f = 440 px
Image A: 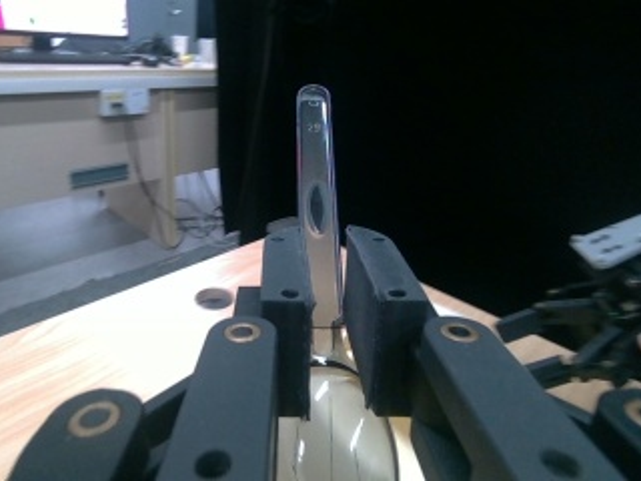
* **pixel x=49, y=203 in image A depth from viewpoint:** 1981 mm
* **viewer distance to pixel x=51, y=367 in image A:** 398 mm
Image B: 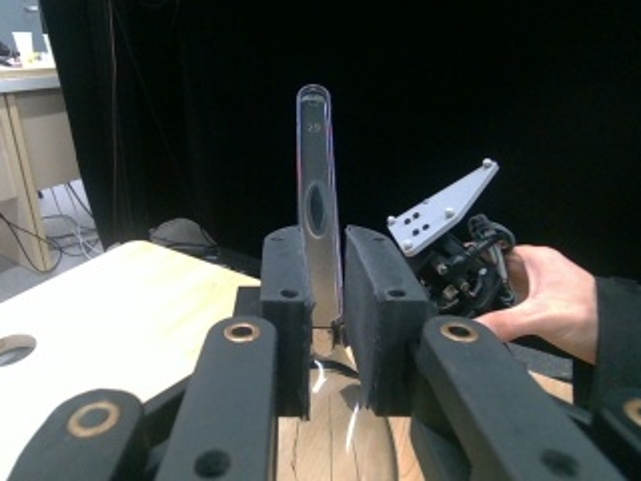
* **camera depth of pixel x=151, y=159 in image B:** 1406 mm
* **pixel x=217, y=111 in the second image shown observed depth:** 1308 mm
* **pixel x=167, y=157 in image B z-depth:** 1433 mm
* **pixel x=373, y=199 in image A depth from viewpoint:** 1451 mm
